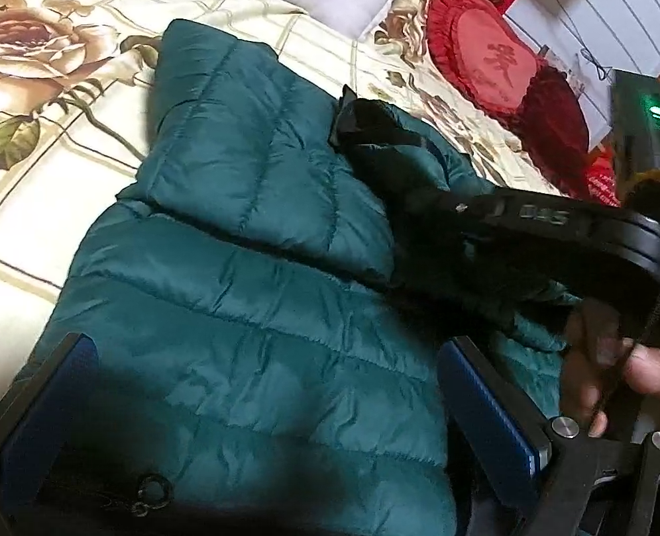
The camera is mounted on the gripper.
<question>In terms of distance from the camera, by what margin does the point at 309,250 exceed the point at 73,496 (millimeters)?</question>
<answer>Approx. 112 millimetres.</answer>
<question>what is distance between the point at 274,452 and the point at 185,529
Measure in millimeters.</question>
<answer>Approx. 49 millimetres.</answer>
<question>For the log: distance between the point at 528,183 and the point at 507,413 (millimeters)?</question>
<answer>Approx. 741 millimetres.</answer>
<question>What's the distance to the point at 507,413 from the camera position (millimeters)?</question>
<answer>Approx. 82 millimetres.</answer>
<question>Is the point at 528,183 farther from the camera than the point at 185,529? Write 1 for yes and 0 for no.</question>
<answer>1</answer>
<question>what depth is the point at 274,452 at
Measure in millimeters.</question>
<answer>Approx. 153 millimetres.</answer>
<question>How far is the point at 309,250 to the point at 183,325 (millimeters)?</question>
<answer>Approx. 80 millimetres.</answer>
